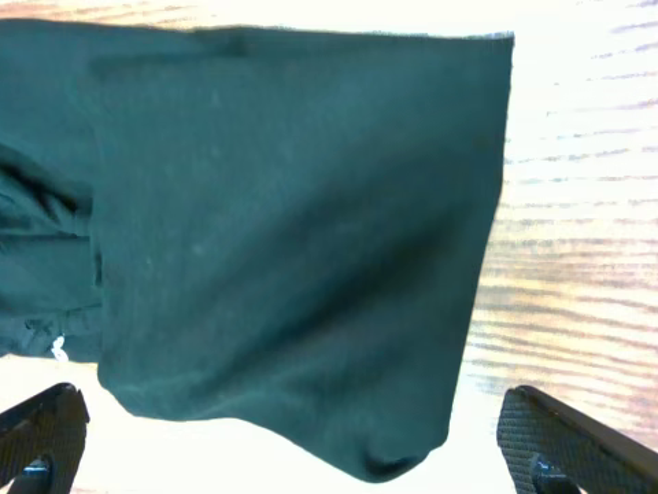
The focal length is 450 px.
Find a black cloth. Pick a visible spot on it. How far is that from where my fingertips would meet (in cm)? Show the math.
Where the fingertips would meet: pixel (291, 408), depth ≈ 9.5 cm
Black cloth: pixel (196, 199), depth ≈ 22.5 cm
Ahead = object depth - fingertip depth = 22.5 - 9.5 = 13.0 cm
Right of the fingertips ≈ -4.8 cm
Down from the fingertips ≈ -5.8 cm
Total distance = √(ahead² + right² + down²) = √(13.0² + (-4.8)² + (-5.8)²) = 15.0 cm
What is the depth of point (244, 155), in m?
0.213
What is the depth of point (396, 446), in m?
0.233
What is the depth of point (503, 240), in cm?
20.2
